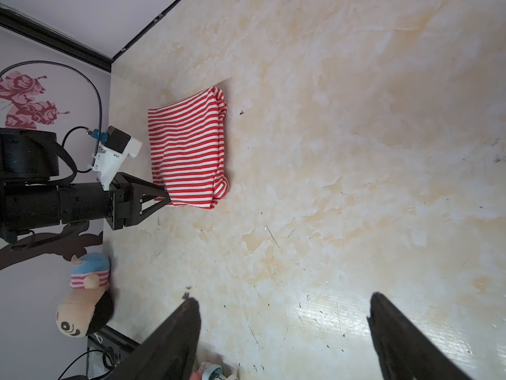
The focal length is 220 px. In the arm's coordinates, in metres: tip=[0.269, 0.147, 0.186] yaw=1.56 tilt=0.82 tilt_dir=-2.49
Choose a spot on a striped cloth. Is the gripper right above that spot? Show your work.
Striped cloth: pixel (186, 127)
Spot straight below the gripper: (369, 253)
Error right in the picture ≈ -0.301 m
Error up in the picture ≈ 0.190 m
Picture right, in the arm's axes = (cos(yaw), sin(yaw)) = (cos(1.56), sin(1.56)) = (0.011, 1.000)
Picture up, in the arm's axes = (-sin(yaw), cos(yaw)) = (-1.000, 0.011)
Move = error right × picture right + error up × picture up = -0.301 × (0.011, 1.000) + 0.190 × (-1.000, 0.011) = (-0.193, -0.299) m
Target = tip + move = (0.269, 0.147) + (-0.193, -0.299) = (0.076, -0.152) m
Length of the move = √((-0.193)² + (-0.299)²) = 0.356 m
Lined up (within 0.02 m)? 0.356 ≥ 0.02, so no
